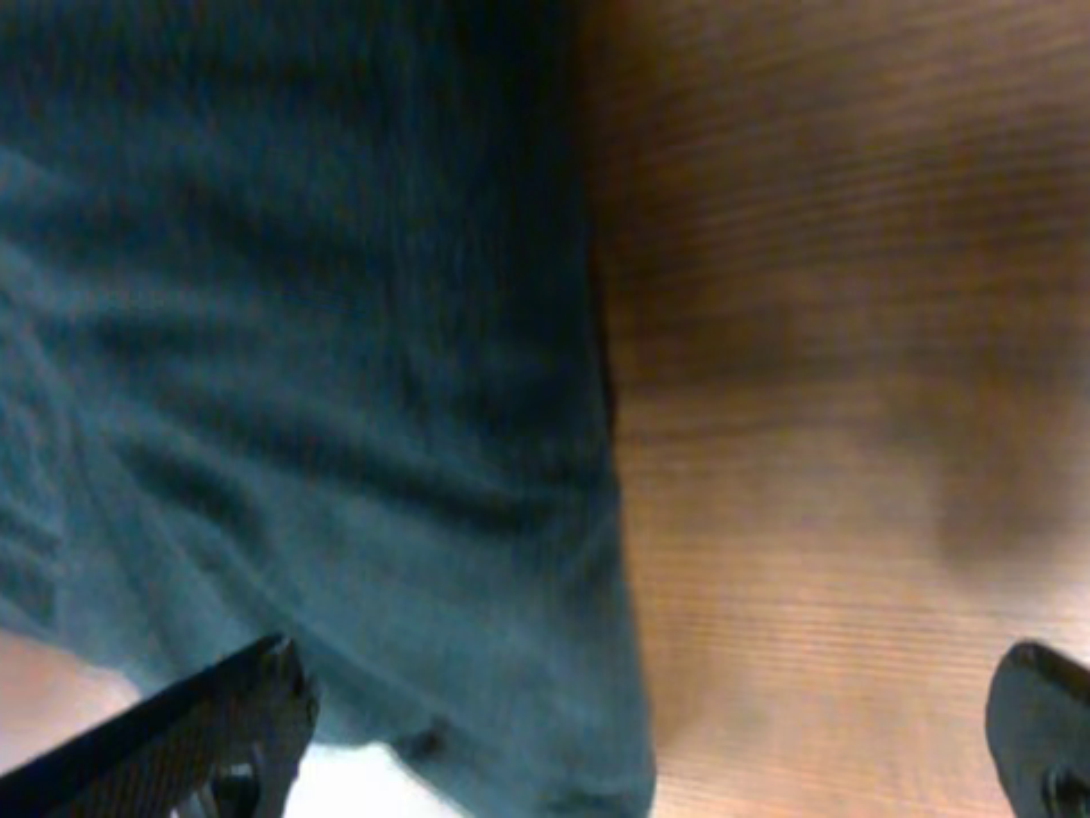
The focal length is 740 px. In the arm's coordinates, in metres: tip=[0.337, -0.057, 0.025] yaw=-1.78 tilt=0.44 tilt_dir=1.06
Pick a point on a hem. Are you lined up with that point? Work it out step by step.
Hem: at (593, 457)
Spot straight below the gripper: (737, 552)
Offset right in the picture ≈ -0.026 m
Offset up in the picture ≈ 0.013 m
Picture right, in the arm's axes = (cos(yaw), sin(yaw)) = (cos(-1.78), sin(-1.78)) = (-0.208, -0.978)
Picture up, in the arm's axes = (-sin(yaw), cos(yaw)) = (0.978, -0.208)
Move = offset right * picture right + offset up * picture up = -0.026 * (-0.208, -0.978) + 0.013 * (0.978, -0.208) = (0.018, 0.023) m
Target = tip + move = (0.337, -0.057) + (0.018, 0.023) = (0.355, -0.034) m
Length of the move = sqrt(0.018^2 + 0.023^2) = 0.029 m
Lined up (within 0.02 m)? 0.029 >= 0.02, so no
